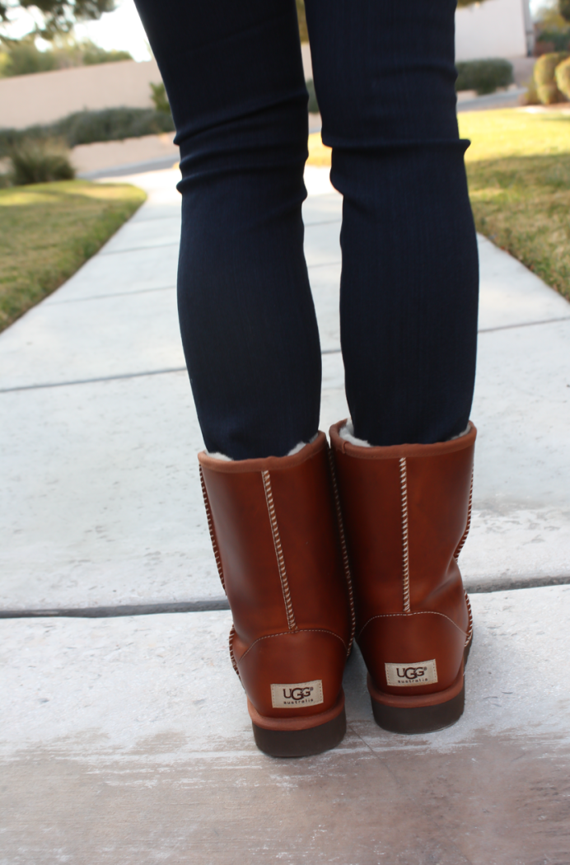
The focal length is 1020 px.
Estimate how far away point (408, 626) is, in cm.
85.6
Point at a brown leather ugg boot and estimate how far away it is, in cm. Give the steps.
Location: (283, 593)
Endpoints: (265, 459), (305, 755)
Size in pixels = √((305 - 265)² + (755 - 459)²) = 299 px
Real size ≈ 24.8 cm
Distance = focal length · real size / size in pixels = 1020 · 24.8 / 299 = 84.6 cm
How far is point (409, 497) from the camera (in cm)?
83.3
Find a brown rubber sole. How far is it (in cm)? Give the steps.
Location: (420, 713)
Endpoints: (375, 719), (464, 696)
Size in pixels = √((464 - 375)² + (719 - 696)²) = 92 px
Real size ≈ 7.9 cm
Distance = focal length · real size / size in pixels = 1020 · 7.9 / 92 = 87.6 cm
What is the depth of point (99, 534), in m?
1.250
